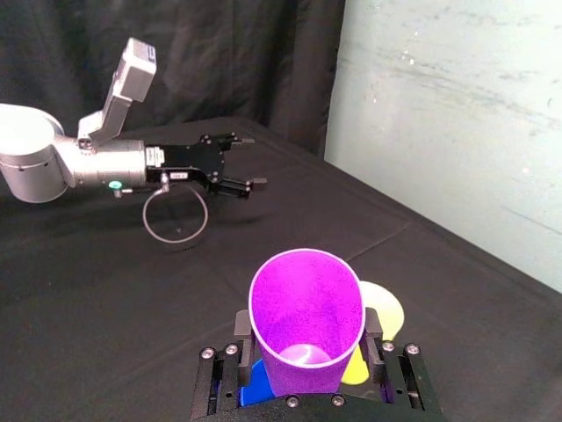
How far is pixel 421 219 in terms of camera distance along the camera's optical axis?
0.57 m

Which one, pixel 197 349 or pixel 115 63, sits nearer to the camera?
pixel 197 349

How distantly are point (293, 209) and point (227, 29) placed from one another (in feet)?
1.55

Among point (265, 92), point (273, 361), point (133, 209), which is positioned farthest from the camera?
point (265, 92)

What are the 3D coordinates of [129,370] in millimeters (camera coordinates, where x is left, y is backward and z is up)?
(143, -318, -143)

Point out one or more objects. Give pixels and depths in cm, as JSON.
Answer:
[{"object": "purple cup", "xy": [306, 321], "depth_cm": 20.8}]

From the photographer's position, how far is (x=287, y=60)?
0.87 metres

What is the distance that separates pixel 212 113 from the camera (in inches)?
34.34

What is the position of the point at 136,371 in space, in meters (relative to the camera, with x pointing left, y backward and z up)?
(0.137, -0.317, -0.143)

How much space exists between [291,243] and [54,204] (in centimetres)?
36.9

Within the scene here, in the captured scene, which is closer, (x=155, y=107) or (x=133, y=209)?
(x=133, y=209)

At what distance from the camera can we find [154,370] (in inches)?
12.58

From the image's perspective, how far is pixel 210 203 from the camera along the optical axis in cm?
56.2

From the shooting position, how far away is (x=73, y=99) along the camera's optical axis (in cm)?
70.5

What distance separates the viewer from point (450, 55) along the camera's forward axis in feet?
2.37

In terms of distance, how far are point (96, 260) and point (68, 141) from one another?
148 millimetres

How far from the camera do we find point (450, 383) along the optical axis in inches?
13.00

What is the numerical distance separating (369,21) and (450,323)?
0.77 metres
